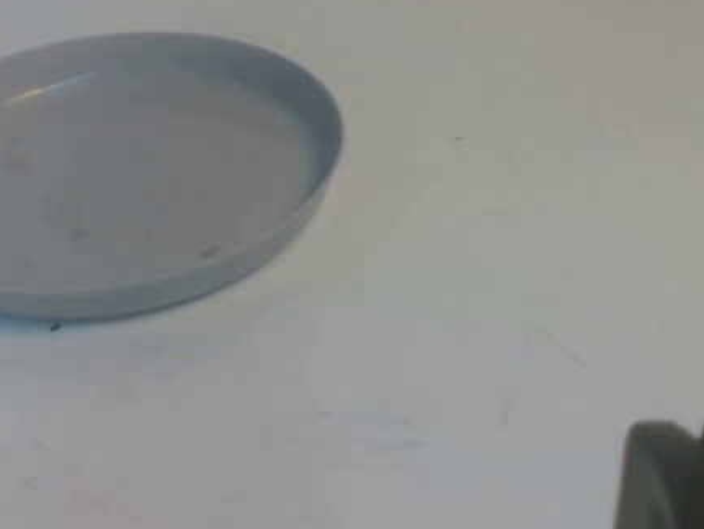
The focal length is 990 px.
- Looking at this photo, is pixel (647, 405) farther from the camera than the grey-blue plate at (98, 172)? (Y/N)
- N
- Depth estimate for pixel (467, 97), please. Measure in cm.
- 47.8 cm
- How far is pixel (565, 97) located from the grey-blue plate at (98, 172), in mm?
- 219 mm
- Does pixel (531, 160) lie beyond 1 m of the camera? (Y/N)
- N
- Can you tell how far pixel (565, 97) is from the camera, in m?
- 0.477 m
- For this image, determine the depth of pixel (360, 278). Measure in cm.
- 37.1 cm
